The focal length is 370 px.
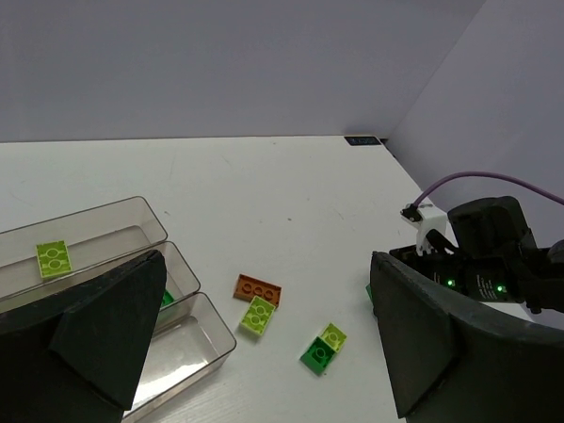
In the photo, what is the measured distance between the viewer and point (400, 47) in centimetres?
75.4

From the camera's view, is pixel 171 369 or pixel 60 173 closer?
pixel 171 369

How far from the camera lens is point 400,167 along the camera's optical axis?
0.90 metres

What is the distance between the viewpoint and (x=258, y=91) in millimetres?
679

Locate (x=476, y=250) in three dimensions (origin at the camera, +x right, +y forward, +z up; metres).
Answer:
(0.223, 0.421, -0.044)

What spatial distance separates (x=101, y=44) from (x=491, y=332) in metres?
0.57

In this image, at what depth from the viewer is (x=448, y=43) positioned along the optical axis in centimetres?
81.2

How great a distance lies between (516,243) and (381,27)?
0.48 meters

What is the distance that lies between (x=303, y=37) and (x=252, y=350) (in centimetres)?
50.6

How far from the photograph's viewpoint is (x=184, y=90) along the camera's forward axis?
1.992 feet

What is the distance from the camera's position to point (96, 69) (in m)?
0.52

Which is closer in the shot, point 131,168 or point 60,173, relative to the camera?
point 60,173

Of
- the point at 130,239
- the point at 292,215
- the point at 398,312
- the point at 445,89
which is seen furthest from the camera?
the point at 445,89

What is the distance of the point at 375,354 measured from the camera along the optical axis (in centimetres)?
52.4

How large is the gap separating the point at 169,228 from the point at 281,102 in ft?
1.11

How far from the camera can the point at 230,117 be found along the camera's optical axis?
27.35 inches

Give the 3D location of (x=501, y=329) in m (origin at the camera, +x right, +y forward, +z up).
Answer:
(0.042, 0.070, -0.023)

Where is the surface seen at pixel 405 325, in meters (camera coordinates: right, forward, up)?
(0.036, 0.106, -0.033)

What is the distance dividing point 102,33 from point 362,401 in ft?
1.93

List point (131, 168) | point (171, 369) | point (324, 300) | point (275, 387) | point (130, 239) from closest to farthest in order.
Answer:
point (171, 369) → point (275, 387) → point (130, 239) → point (324, 300) → point (131, 168)

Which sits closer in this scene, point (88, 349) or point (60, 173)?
point (88, 349)

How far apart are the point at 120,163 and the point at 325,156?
419 millimetres

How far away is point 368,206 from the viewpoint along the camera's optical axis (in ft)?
2.46
